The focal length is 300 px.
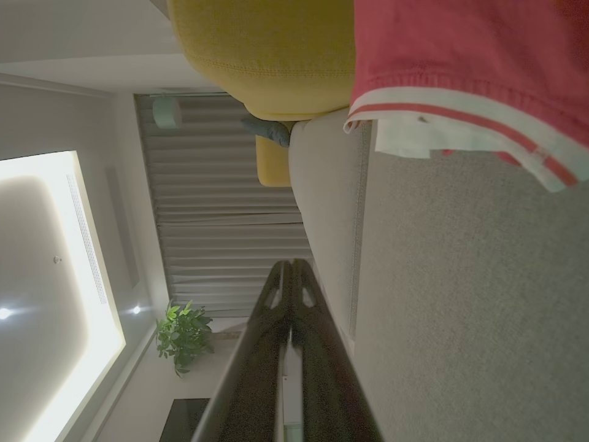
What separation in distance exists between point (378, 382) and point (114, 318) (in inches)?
152.70

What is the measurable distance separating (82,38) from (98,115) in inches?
74.78

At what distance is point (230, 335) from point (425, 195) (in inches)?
150.00

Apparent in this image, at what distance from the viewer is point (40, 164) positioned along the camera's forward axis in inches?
96.95

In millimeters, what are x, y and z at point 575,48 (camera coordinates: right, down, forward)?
(88, -54, 97)

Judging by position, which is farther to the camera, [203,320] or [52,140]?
[203,320]

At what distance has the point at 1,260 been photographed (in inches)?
82.39

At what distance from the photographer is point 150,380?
326.2 centimetres

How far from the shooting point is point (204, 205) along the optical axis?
394.8cm

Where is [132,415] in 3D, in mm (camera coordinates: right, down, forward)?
(-1624, 1947, 2825)

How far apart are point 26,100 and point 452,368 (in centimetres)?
317.5

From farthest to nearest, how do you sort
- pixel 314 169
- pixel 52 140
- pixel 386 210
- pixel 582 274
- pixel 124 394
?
pixel 124 394 > pixel 52 140 > pixel 314 169 > pixel 386 210 > pixel 582 274

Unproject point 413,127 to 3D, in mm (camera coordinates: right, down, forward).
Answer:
(59, -46, 154)

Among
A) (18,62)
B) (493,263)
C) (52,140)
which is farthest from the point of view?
(52,140)

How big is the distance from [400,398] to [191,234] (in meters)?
4.054

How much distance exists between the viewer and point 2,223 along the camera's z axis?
2.114 meters

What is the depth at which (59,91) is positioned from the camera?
99.81 inches

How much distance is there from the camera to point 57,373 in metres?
2.570

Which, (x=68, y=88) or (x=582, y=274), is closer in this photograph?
(x=582, y=274)

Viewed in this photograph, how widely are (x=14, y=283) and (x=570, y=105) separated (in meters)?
3.109

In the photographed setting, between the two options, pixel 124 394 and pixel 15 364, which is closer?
pixel 15 364

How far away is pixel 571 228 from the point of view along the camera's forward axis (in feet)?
0.407

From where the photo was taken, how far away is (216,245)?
4.110 m
